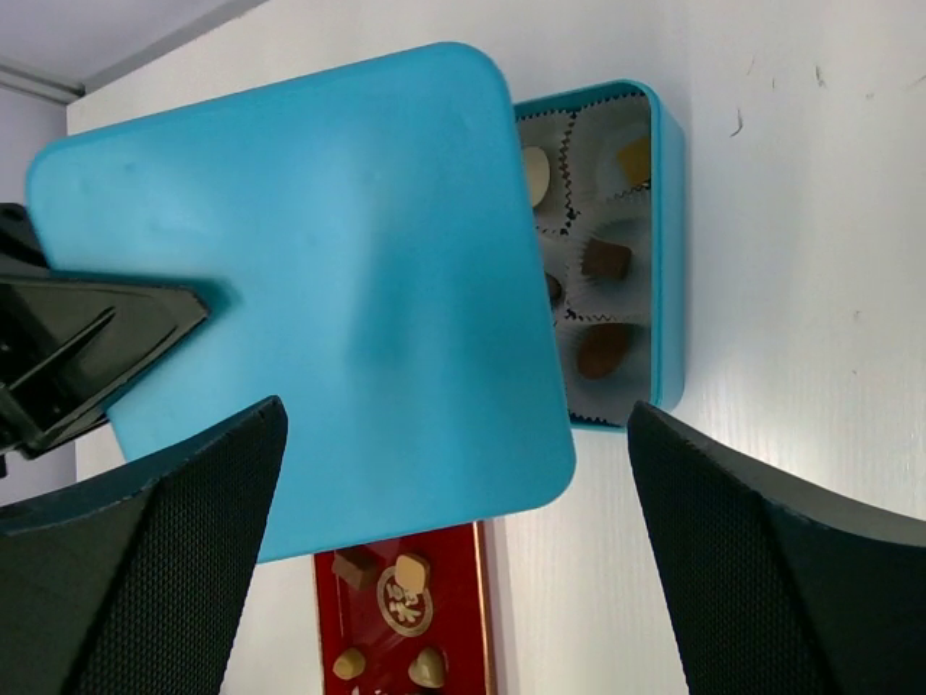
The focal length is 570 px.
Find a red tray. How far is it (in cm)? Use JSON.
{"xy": [381, 621], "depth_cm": 46.0}
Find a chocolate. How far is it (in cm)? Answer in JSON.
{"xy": [605, 340], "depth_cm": 33.8}
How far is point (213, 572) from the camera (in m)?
0.108
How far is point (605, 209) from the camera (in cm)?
33.0
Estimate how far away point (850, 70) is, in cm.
28.5
